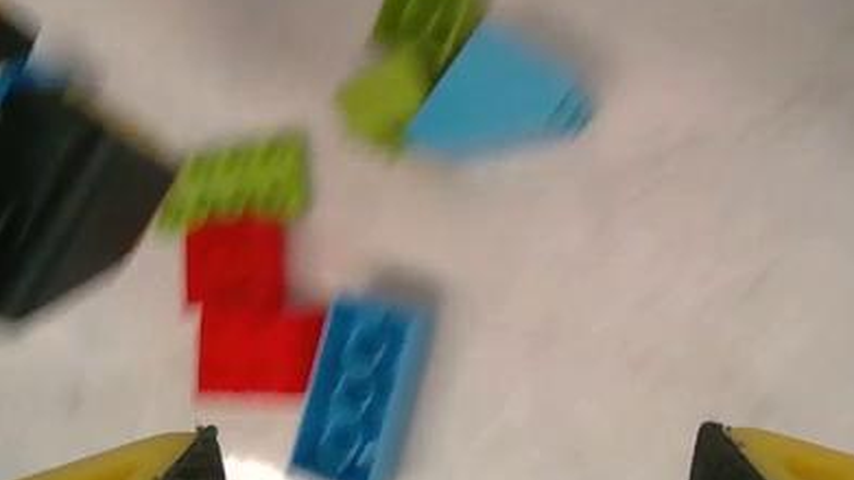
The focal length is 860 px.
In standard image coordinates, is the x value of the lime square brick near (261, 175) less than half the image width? yes
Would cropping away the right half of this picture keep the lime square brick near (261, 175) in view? yes
